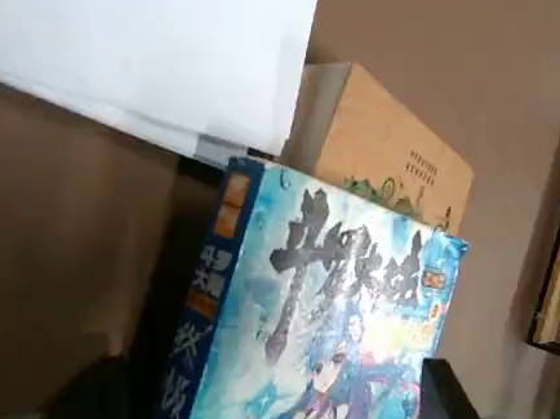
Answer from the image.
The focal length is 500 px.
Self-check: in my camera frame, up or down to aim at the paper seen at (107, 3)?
up
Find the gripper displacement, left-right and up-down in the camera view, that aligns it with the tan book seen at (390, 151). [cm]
right: 4.5 cm, up: 6.5 cm
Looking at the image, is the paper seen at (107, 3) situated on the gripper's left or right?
left
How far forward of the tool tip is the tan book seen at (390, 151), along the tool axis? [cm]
7.2 cm
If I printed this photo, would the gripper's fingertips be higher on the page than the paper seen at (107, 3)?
no
